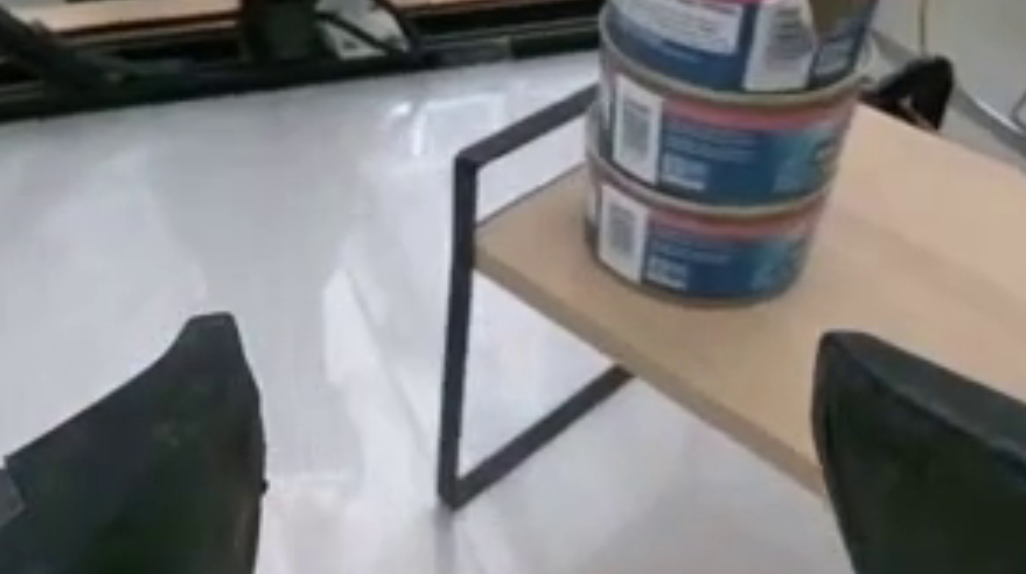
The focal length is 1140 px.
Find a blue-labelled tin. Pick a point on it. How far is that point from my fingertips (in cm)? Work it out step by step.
Where the fingertips would meet: pixel (546, 371), depth ≈ 10.9 cm
Blue-labelled tin: pixel (737, 29), depth ≈ 32.7 cm
Forward = object depth - fingertip depth = 32.7 - 10.9 = 21.8 cm
Right of the fingertips ≈ 7.6 cm
Down from the fingertips ≈ -6.1 cm
Distance = √(forward² + right² + down²) = √(21.8² + 7.6² + (-6.1)²) = 23.9 cm
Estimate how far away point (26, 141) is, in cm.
75.5
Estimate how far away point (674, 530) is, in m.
0.496
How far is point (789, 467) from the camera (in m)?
0.344
